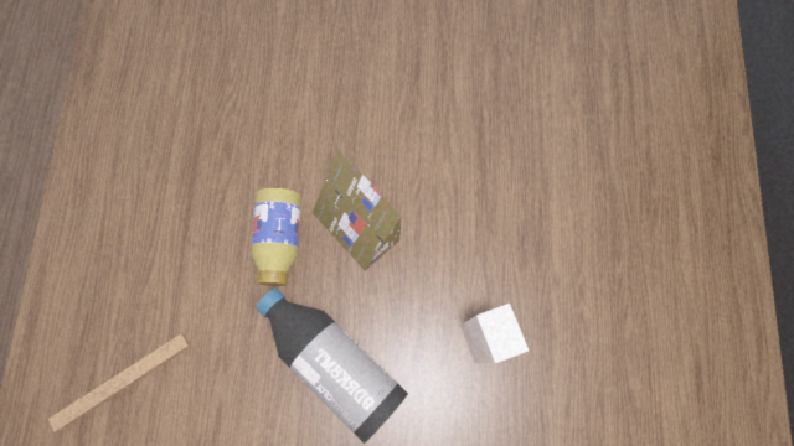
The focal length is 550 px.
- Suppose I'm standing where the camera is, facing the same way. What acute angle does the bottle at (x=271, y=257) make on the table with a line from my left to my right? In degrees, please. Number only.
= 89
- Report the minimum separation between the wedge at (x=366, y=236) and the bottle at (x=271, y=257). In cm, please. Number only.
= 1.6
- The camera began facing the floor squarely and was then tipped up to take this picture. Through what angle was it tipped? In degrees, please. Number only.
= 15
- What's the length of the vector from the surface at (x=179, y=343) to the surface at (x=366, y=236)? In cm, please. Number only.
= 22.8
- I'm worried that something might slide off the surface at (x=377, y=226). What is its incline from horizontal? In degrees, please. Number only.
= 63
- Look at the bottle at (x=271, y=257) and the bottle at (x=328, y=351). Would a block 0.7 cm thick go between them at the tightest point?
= no
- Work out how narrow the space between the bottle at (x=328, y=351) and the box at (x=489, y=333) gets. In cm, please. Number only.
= 7.7
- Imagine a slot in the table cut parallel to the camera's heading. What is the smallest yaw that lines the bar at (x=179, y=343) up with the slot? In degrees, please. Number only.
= 55
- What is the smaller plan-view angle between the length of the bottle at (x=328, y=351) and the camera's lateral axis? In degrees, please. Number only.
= 43
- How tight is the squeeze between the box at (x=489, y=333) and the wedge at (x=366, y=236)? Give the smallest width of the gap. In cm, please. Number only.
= 11.4
